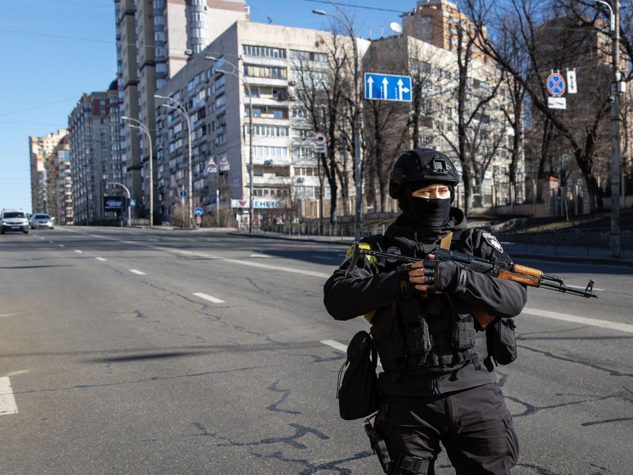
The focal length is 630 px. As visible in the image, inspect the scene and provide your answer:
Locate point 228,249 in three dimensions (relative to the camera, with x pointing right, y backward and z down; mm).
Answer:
(-3963, -28826, 534)

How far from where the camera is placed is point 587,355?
671 cm

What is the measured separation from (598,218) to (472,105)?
37089mm

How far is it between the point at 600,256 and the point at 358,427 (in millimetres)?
18620

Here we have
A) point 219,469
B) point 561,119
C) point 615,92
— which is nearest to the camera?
point 219,469

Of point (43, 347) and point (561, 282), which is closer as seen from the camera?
point (561, 282)

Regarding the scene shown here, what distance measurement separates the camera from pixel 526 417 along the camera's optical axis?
188 inches

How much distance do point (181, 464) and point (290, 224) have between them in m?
43.0

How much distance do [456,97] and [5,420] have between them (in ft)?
141

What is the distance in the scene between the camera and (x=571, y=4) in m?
26.2

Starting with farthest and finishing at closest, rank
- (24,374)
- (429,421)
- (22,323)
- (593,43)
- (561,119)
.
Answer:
(561,119) → (593,43) → (22,323) → (24,374) → (429,421)

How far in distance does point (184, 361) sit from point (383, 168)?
41.7 m

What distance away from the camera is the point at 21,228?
4819 cm

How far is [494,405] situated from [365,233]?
36.8 m

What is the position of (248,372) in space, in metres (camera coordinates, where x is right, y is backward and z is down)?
(-0.69, -6.46, 1.37)

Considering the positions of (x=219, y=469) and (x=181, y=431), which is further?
(x=181, y=431)

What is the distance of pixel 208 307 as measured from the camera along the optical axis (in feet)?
36.0

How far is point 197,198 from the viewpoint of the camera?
257 feet

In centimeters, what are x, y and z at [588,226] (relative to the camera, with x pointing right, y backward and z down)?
(1203, -2776, -49)

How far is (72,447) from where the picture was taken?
450 cm

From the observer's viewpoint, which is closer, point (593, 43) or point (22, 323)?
point (22, 323)

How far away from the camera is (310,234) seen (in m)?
44.3

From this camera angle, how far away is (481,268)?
2690 mm
